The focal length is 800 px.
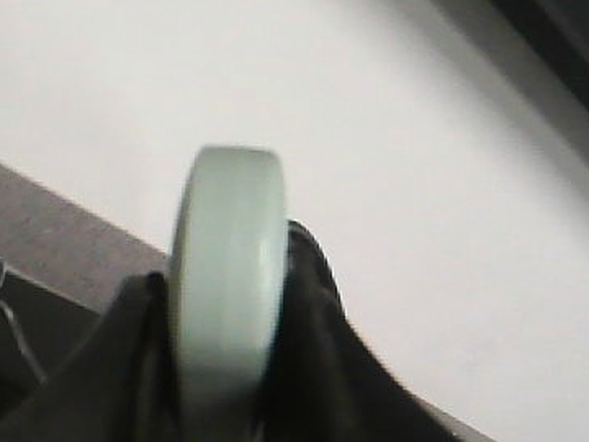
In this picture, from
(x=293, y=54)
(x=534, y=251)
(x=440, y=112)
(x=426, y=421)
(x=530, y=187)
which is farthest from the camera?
(x=534, y=251)

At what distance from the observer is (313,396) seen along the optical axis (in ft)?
0.305

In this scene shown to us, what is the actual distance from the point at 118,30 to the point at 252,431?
1.317 ft

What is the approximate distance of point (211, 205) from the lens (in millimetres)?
109

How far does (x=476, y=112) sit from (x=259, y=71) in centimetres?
17.6

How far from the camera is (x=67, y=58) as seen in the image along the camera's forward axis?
481 millimetres

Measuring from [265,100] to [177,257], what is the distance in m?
0.447

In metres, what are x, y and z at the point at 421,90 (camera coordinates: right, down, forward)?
(0.090, -0.093, 0.574)

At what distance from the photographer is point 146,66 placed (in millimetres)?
500

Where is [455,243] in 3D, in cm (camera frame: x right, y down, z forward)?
(13.7, 1.8, 70.5)

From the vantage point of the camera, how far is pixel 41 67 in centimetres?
48.2

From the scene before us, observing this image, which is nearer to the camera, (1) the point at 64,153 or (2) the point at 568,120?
(1) the point at 64,153

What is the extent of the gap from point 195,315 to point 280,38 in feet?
1.406

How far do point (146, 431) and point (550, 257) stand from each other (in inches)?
27.66

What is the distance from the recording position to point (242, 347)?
0.343ft

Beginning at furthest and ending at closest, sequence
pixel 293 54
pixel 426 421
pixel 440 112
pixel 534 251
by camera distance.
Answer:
1. pixel 534 251
2. pixel 440 112
3. pixel 293 54
4. pixel 426 421

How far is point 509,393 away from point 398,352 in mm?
171

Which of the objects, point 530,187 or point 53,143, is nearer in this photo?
point 53,143

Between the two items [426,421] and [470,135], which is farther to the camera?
[470,135]

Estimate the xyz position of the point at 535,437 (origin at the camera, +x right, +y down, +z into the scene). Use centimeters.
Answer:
(27.7, 24.8, 98.3)

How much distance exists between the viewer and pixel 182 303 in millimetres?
104

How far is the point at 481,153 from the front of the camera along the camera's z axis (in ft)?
2.079

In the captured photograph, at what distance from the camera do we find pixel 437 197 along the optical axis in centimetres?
65.7
